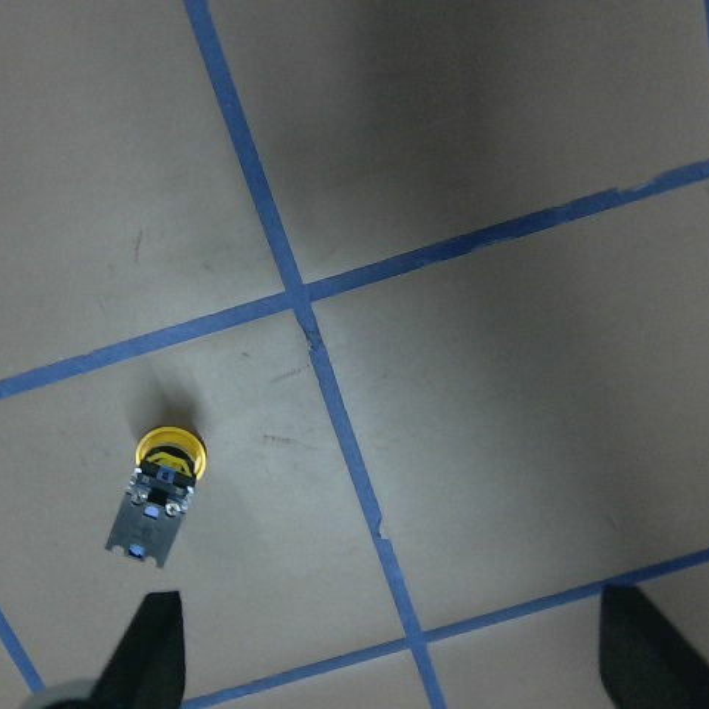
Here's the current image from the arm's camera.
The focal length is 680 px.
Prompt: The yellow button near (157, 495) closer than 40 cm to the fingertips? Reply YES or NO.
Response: YES

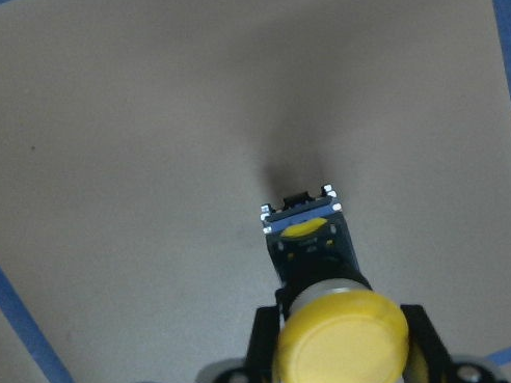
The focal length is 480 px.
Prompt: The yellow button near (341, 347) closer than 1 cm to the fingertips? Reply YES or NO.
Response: NO

